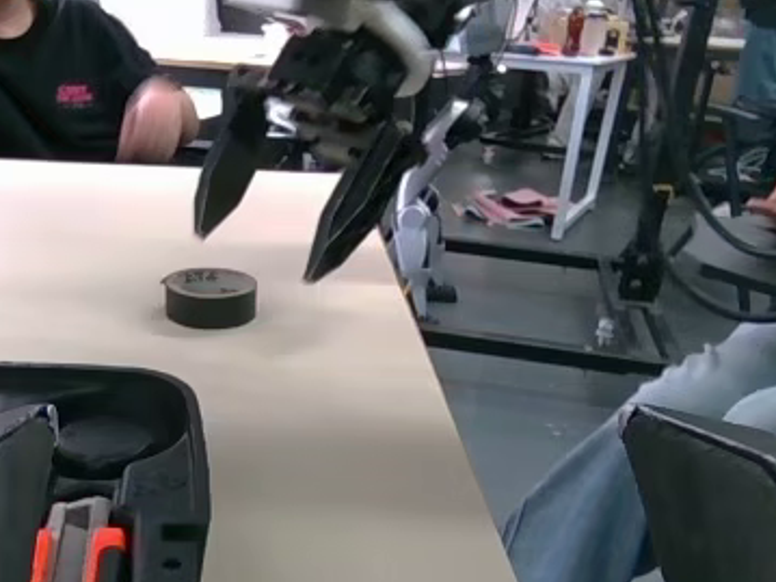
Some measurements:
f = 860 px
- grip width for the tape measure at [208, 301]: 4.5 cm
